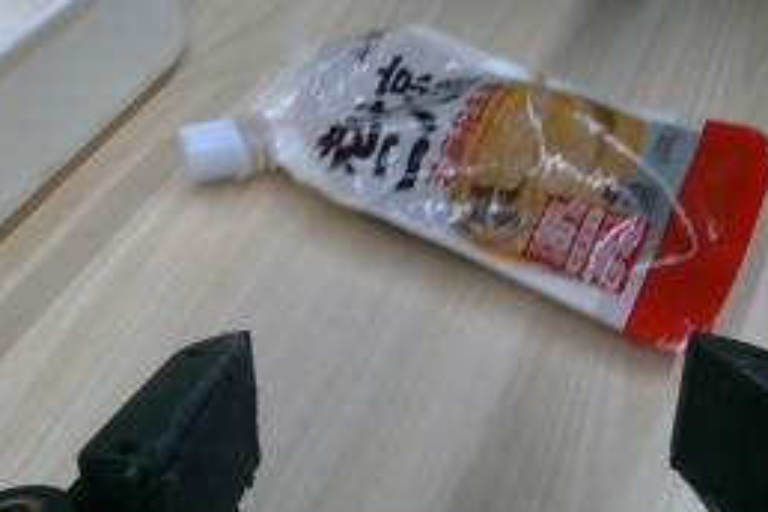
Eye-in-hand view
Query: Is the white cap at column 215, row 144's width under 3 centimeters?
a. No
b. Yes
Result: b
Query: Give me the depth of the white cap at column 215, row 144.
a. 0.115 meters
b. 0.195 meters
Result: b
